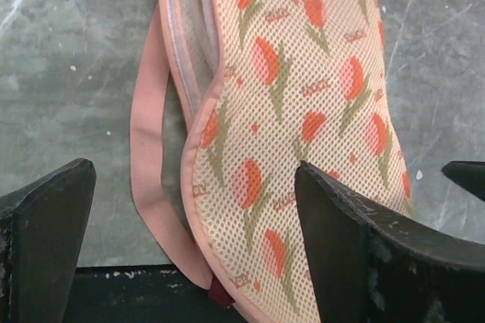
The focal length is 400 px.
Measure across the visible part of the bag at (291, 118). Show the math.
Actual span ≈ 18.3 cm
Edge pixels: (131, 118), (389, 118)
Span in pixels = 389 − 131 = 258 px
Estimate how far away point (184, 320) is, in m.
0.259
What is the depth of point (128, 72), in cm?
25.5
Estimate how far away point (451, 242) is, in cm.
7.7
